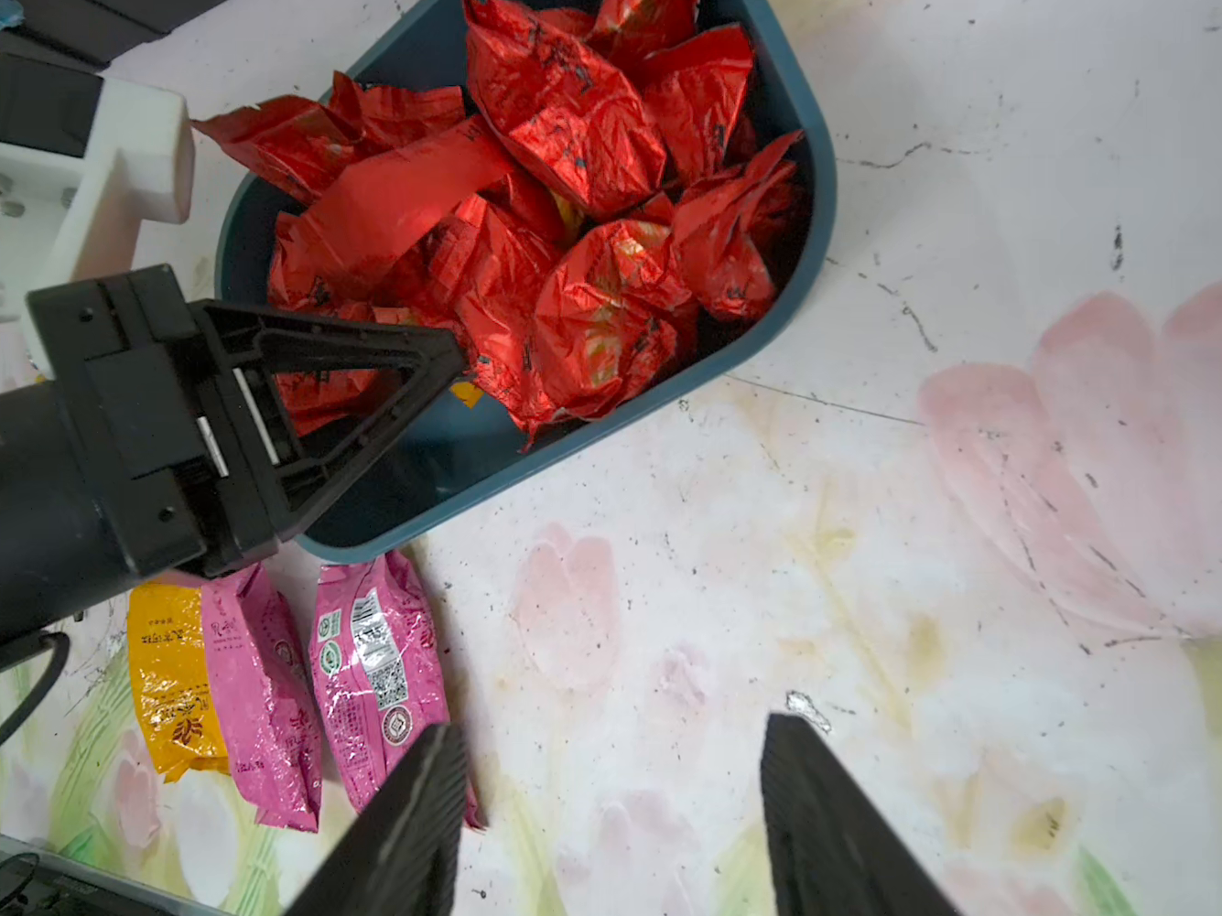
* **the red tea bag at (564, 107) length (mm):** 78
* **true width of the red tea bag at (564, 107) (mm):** 40
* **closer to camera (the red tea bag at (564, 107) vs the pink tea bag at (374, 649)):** red tea bag
